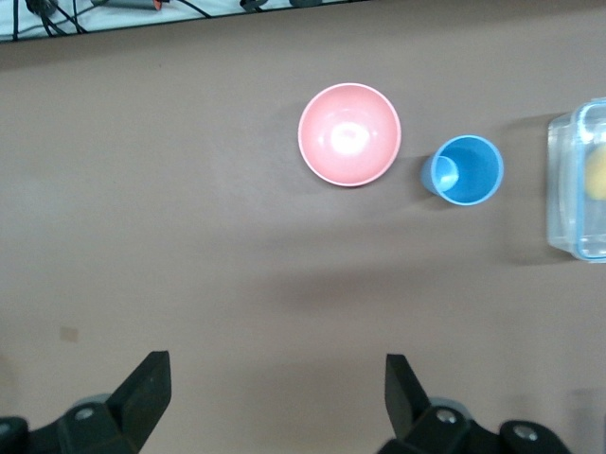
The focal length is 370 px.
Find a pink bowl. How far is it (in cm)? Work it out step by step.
Pixel: (350, 132)
Edge pixels: (298, 134), (401, 134)
Span in pixels = 401 - 298 = 103 px
True span: about 13.8 cm
Distance = focal length * true span / span in pixels = 370 * 13.8 / 103 = 49.6 cm
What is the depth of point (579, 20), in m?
0.51
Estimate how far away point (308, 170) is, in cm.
55.0
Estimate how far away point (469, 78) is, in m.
0.53
